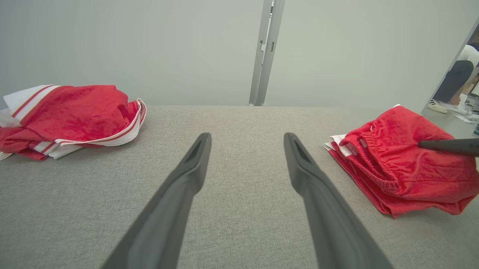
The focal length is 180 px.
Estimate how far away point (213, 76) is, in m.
0.719
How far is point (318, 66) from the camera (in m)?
0.791
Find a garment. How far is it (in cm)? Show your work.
Pixel: (69, 118)
Opposite edges: (73, 86), (73, 150)
Size in pixels = 150 - 86 = 64 px
Actual size ≈ 9.5 cm
Depth = focal length × actual size / size in pixels = 180 × 9.5 / 64 = 26.7 cm
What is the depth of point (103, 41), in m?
0.575
